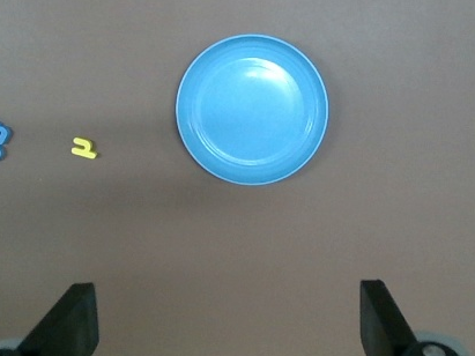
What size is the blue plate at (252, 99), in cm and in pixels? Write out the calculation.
Actual size ≈ 19.8 cm
Edge pixels: (176, 109), (327, 109)
Apparent size = 327 - 176 = 151 px
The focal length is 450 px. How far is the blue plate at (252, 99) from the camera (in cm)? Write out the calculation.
Distance from the camera = focal length * actual size / apparent size = 450 * 19.8 / 151 = 59.0 cm
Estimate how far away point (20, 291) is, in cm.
64.9
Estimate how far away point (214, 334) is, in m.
0.654
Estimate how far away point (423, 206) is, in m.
0.624
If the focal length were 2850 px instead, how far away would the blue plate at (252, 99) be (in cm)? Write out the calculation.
Distance from the camera = focal length * actual size / apparent size = 2850 * 19.8 / 151 = 373.7 cm
